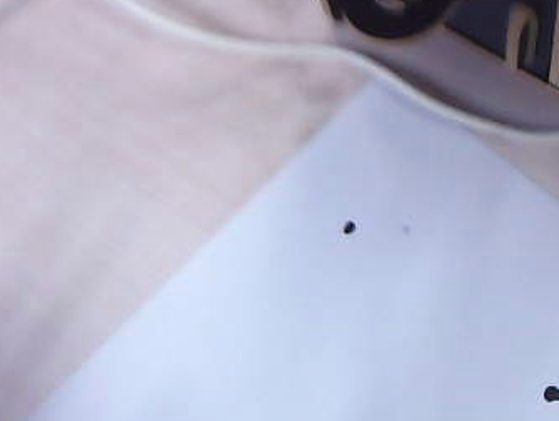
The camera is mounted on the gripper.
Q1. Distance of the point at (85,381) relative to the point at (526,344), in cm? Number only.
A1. 16.9

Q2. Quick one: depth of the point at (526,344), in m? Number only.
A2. 0.264

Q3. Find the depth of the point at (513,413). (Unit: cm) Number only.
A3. 25.8

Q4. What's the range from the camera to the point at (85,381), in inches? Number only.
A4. 12.0

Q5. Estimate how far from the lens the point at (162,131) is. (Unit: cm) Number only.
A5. 33.4

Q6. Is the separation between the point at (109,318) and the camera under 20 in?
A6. Yep

